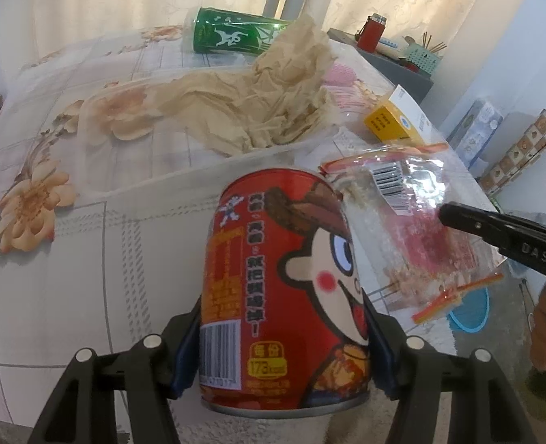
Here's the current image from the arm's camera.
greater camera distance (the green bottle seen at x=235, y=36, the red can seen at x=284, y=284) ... The green bottle
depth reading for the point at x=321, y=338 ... 61 mm
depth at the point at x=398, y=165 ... 174 mm
